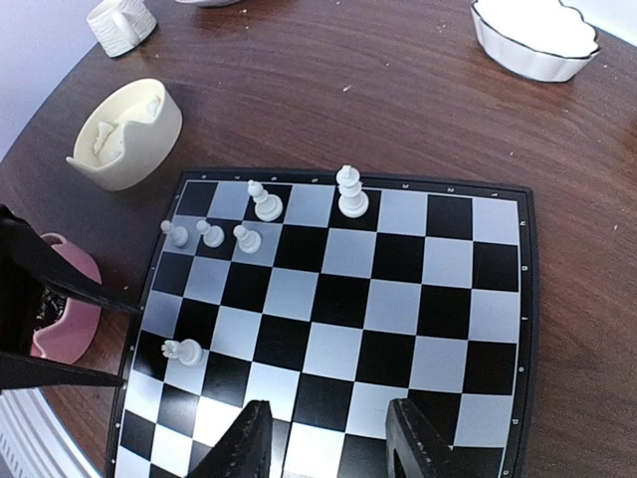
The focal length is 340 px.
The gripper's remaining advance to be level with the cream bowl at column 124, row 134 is 8.1 in.
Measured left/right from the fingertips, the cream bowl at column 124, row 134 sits 7.0 in to the left.
